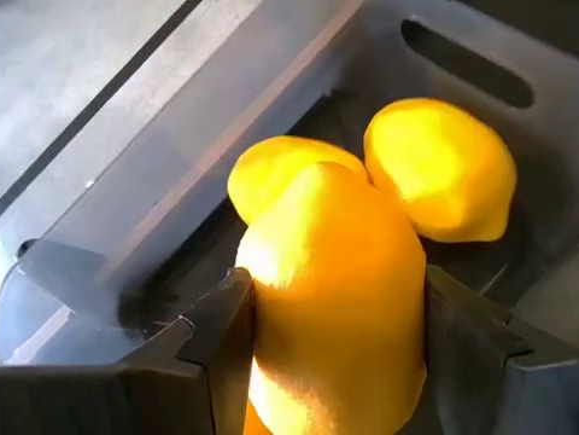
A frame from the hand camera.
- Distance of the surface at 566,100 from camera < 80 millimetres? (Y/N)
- N
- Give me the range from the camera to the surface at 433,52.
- approx. 202 millimetres
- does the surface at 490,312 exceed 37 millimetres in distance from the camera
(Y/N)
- Y
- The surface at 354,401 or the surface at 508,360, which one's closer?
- the surface at 508,360
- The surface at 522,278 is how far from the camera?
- approx. 158 millimetres
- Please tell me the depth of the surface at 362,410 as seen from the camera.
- approx. 90 millimetres
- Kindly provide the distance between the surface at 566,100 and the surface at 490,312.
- approx. 149 millimetres
